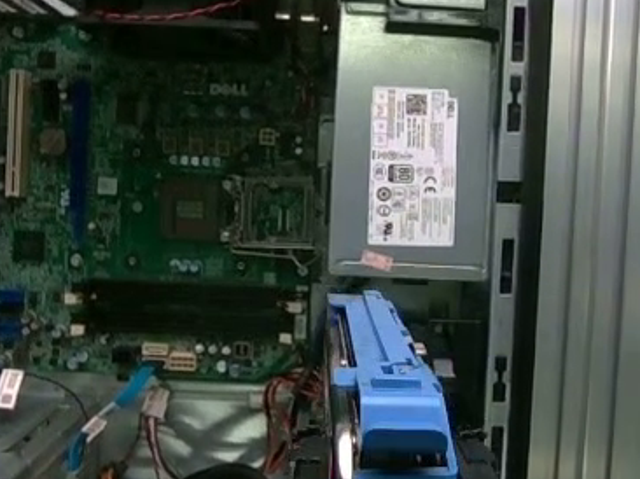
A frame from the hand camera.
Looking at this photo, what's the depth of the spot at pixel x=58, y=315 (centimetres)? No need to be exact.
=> 48 centimetres
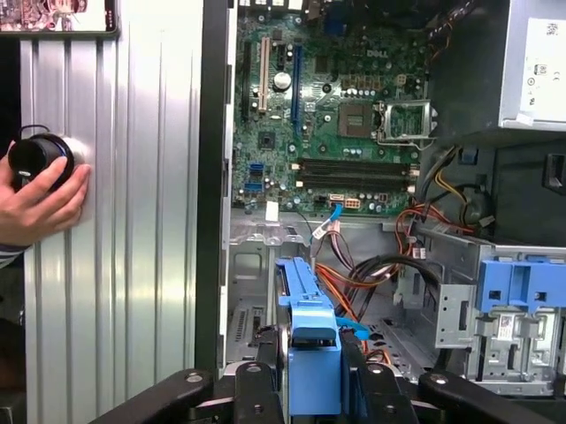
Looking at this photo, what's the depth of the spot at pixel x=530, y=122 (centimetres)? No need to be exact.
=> 31 centimetres
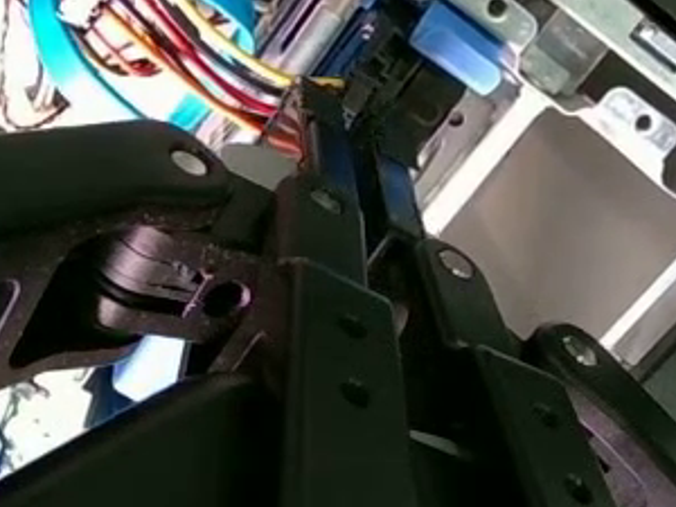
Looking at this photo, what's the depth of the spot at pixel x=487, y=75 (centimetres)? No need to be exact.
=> 16 centimetres
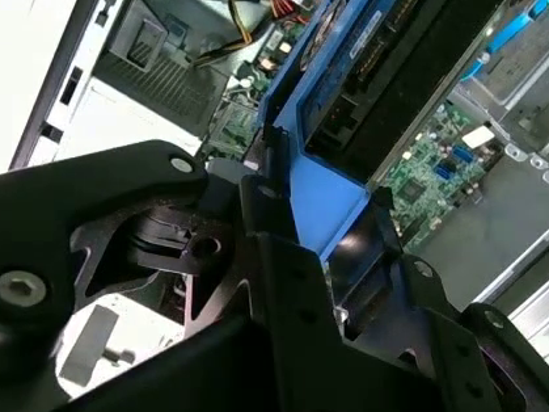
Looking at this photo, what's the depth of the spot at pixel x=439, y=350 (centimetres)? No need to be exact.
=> 9 centimetres
